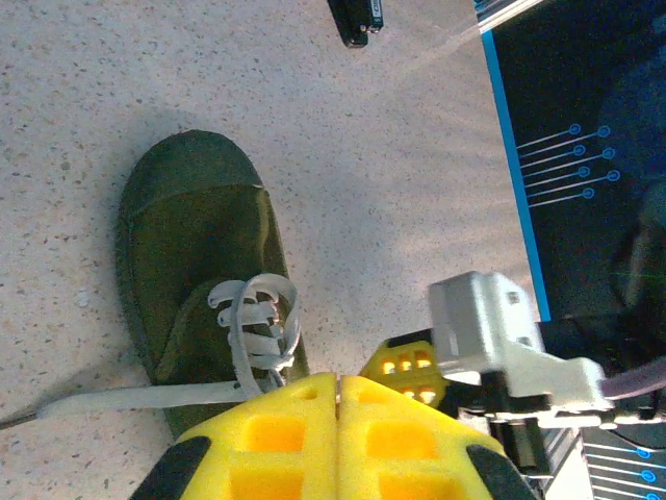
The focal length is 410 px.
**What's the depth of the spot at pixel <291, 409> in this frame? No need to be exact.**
7 cm

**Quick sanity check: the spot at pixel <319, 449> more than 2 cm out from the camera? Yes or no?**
yes

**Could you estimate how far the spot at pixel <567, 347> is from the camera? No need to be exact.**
21 cm

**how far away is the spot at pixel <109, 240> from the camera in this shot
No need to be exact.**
22 cm

